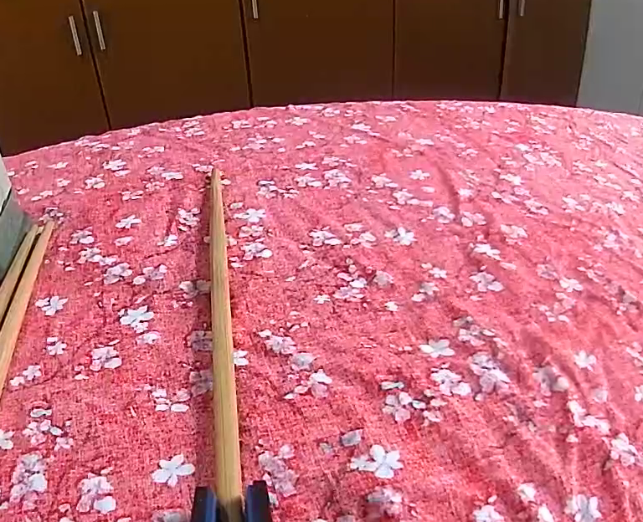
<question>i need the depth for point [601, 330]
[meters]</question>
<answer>0.172</answer>
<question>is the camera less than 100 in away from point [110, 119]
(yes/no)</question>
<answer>Yes</answer>
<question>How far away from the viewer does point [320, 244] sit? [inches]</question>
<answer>8.0</answer>
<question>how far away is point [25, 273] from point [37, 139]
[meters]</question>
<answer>1.183</answer>
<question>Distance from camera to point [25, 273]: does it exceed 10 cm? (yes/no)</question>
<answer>Yes</answer>
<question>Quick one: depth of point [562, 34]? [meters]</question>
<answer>1.435</answer>
